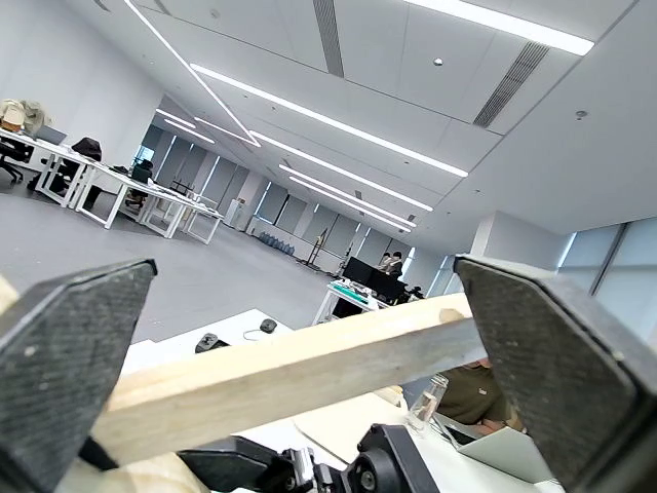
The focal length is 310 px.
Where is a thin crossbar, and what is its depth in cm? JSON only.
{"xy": [299, 370], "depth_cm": 9.7}
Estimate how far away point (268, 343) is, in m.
0.103
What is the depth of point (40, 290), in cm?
6.6
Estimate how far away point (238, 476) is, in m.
0.167
